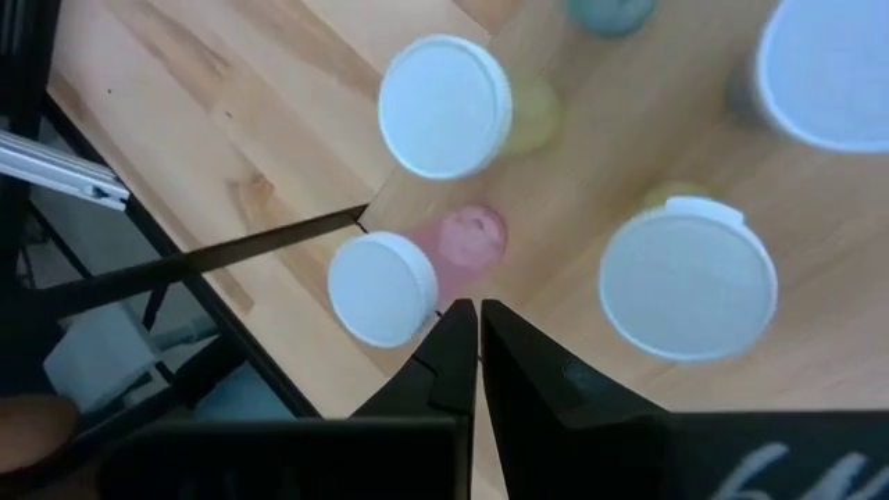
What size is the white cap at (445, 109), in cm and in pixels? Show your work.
Real span ~ 2.6 cm
Edge pixels: (445, 35), (445, 178)
Span in the image = 178 - 35 = 143 px
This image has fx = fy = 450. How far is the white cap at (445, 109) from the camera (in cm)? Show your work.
Depth = focal length * real span / span in the image = 450 * 2.6 / 143 = 8.2 cm
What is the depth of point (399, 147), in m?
0.090
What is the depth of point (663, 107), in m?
0.122
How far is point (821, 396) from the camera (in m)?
0.121
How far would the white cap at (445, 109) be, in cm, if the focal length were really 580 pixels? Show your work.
Depth = focal length * real span / span in the image = 580 * 2.6 / 143 = 10.5 cm
